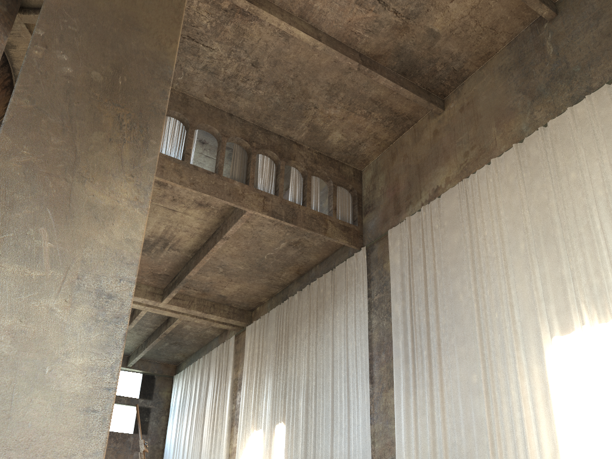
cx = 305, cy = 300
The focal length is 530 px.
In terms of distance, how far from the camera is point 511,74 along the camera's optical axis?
1156 cm

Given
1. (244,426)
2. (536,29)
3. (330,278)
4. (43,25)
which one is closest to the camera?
(43,25)

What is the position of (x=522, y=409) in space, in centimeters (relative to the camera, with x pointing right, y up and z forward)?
(374, -188, 908)

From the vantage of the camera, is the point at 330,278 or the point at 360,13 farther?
the point at 330,278

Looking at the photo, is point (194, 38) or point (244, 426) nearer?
point (194, 38)

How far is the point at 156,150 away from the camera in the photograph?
4307 mm

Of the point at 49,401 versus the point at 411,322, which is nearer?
the point at 49,401

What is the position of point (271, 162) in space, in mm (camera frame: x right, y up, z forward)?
(-965, 3867, 14752)

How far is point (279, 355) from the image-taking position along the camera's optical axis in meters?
17.7

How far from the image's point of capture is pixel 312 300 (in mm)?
16608

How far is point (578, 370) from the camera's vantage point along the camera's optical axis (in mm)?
8414

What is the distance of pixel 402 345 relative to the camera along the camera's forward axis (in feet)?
40.2

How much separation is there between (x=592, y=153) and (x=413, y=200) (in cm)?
495

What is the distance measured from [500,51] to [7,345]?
1238cm

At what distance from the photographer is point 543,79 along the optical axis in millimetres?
10729

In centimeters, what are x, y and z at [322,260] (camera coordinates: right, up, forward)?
(53, 129, 1690)

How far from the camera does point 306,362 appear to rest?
52.1 ft

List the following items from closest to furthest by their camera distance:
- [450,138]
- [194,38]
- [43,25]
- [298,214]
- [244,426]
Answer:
[43,25]
[194,38]
[450,138]
[298,214]
[244,426]

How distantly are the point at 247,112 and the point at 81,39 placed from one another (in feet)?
33.5

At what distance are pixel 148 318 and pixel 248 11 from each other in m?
14.1

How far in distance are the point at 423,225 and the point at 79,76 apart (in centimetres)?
972

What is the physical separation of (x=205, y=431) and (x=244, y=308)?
5483 mm

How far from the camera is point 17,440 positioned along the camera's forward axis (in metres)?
3.11
